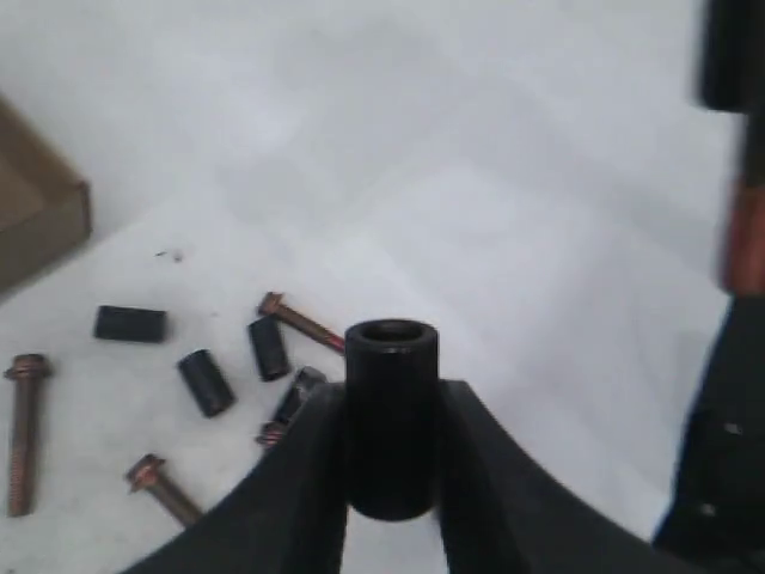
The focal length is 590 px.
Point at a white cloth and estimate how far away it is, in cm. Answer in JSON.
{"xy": [502, 179], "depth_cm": 49.4}
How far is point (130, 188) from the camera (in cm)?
37.7
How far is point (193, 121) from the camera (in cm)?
41.9
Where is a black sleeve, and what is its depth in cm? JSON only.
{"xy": [393, 360], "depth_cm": 10.3}
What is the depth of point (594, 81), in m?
0.602
